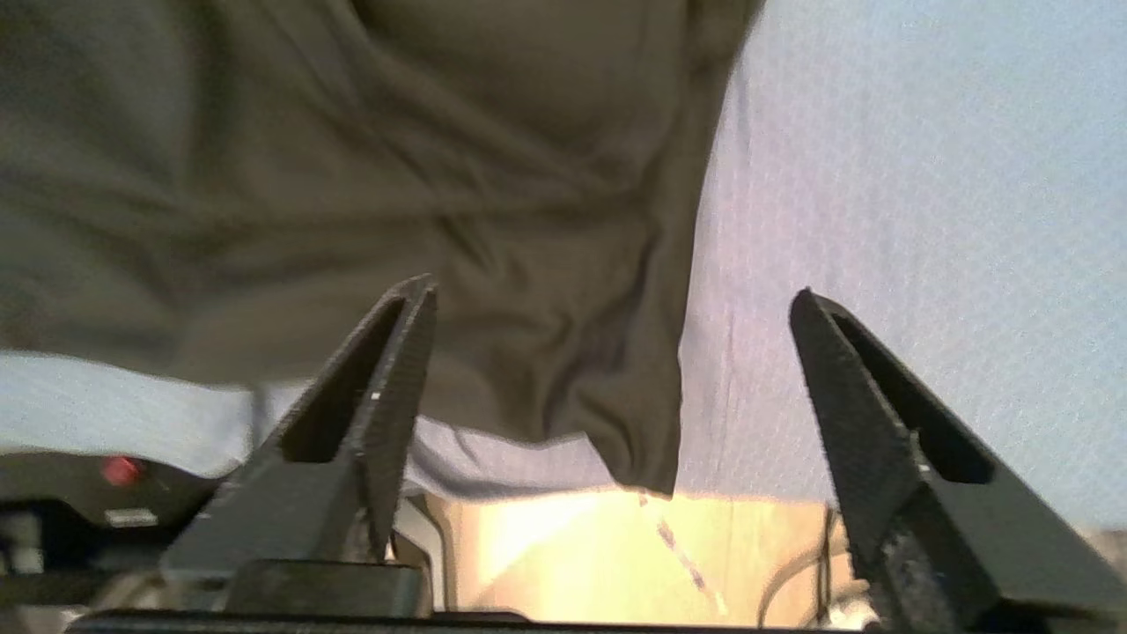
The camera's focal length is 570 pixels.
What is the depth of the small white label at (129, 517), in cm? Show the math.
Actual size ≈ 4.7 cm
Opposite edges: (107, 518), (156, 516)
Apparent size = √((156 − 107)² + (518 − 516)²) = 49 px
Depth = focal length × actual size ÷ apparent size = 570 × 4.7 ÷ 49 = 54.7 cm
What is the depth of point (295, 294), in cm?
21.6
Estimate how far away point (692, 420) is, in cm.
25.9
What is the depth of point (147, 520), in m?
0.56
